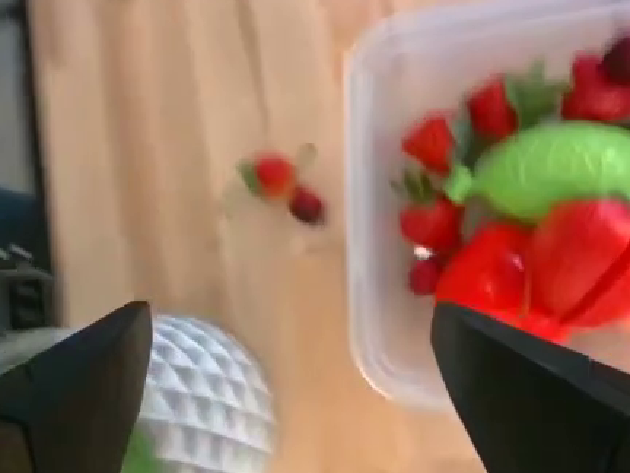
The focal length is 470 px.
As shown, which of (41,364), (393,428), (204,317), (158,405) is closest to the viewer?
(41,364)

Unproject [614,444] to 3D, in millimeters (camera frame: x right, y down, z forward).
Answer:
(39, 27, 66)

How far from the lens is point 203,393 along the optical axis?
0.223 meters

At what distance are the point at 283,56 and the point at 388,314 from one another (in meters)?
0.177

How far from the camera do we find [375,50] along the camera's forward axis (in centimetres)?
29.4

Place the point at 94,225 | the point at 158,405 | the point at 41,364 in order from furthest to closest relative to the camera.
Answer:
the point at 94,225, the point at 158,405, the point at 41,364

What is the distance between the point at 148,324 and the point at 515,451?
0.072 m

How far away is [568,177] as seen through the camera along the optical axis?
0.705 ft

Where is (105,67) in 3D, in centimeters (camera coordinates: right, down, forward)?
(-16.2, -13.1, 35.3)

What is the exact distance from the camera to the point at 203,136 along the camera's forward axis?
32.3 cm

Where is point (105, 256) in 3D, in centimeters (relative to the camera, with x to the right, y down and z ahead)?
(-15.6, 1.5, 34.0)

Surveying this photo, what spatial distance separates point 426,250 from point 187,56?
0.701 feet

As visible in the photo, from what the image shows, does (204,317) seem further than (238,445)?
Yes

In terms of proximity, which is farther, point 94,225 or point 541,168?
point 94,225

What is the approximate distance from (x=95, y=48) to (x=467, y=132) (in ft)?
0.938

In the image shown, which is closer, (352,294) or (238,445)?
(238,445)

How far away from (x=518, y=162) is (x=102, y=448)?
0.685 ft

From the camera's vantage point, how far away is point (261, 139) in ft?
1.020

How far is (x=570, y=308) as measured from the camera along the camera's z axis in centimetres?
20.6

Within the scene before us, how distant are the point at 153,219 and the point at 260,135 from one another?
97 millimetres

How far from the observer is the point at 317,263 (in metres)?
0.294

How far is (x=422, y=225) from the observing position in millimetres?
248

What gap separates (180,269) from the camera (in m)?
0.321
